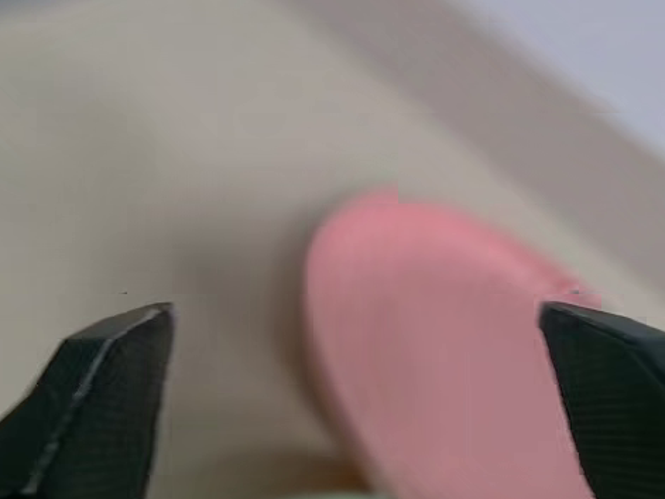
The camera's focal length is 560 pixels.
[request] Depth of the spot at x=72, y=423 from the viewer? Give it in mm. Just the number.
[reply] 61
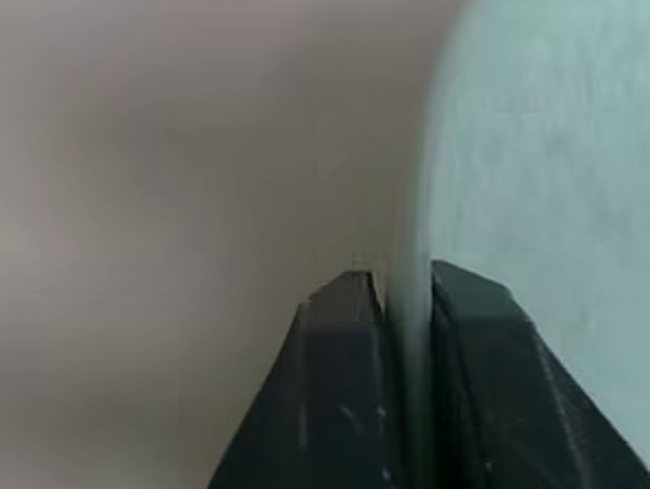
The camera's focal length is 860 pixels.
[request] Depth of the spot at x=155, y=229 from the viewer? Give it in mm. Just the number.
[reply] 131
